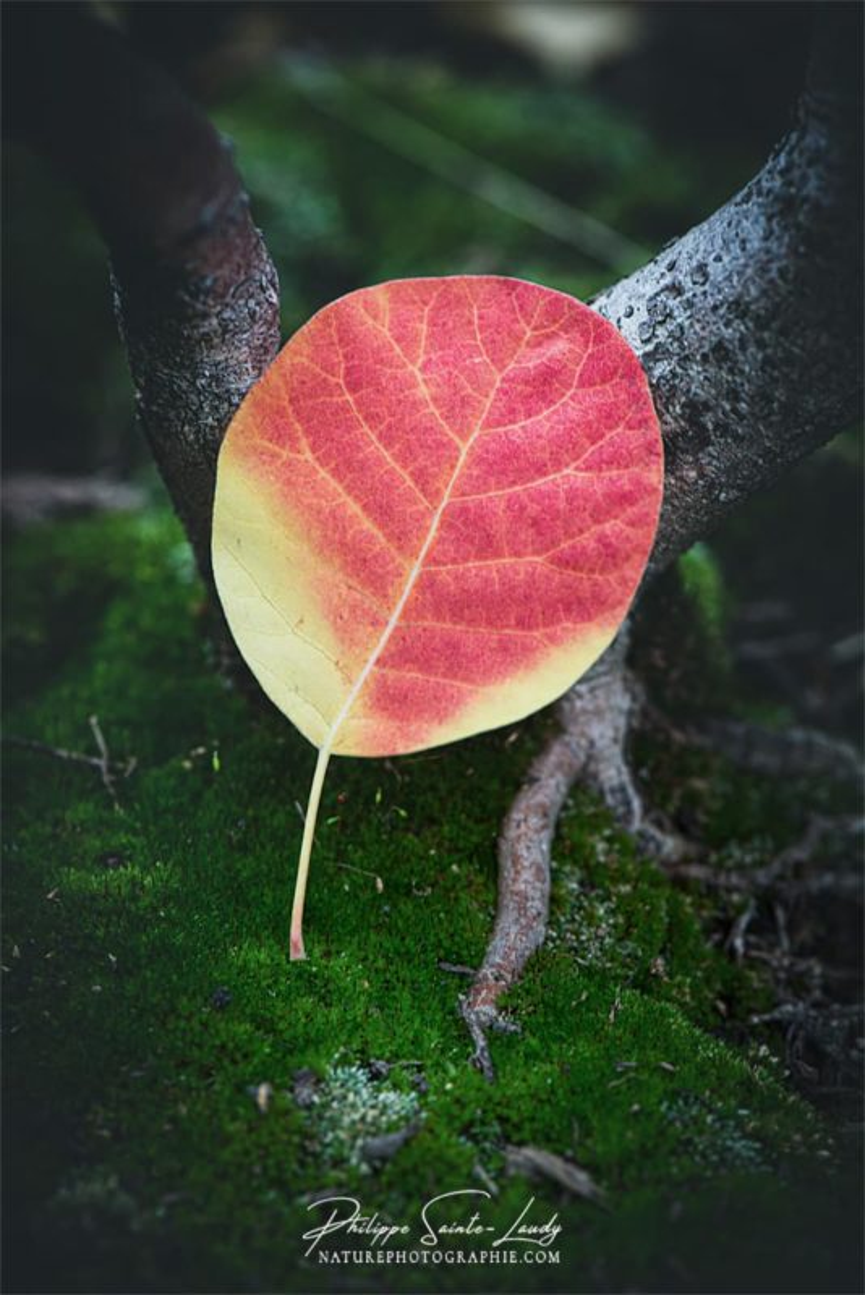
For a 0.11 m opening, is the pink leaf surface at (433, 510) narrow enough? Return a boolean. true
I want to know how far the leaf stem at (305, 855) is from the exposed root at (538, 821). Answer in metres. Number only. 0.042
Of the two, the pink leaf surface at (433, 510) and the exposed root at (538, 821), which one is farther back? exposed root
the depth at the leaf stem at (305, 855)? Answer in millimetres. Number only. 179
